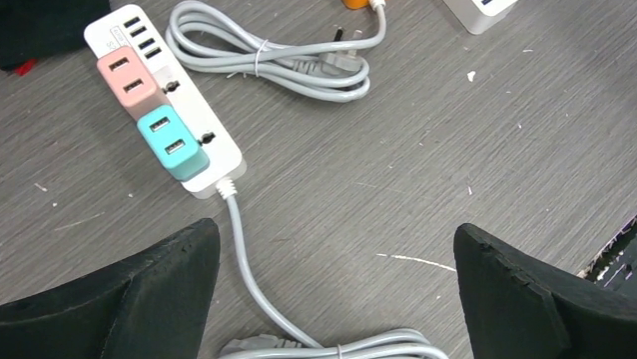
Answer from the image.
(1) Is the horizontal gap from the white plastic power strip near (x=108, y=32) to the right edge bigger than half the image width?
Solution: Yes.
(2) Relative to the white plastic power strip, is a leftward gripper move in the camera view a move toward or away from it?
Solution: Toward.
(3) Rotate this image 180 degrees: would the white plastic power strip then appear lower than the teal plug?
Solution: Yes.
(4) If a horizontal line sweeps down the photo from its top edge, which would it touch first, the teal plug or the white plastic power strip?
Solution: The white plastic power strip.
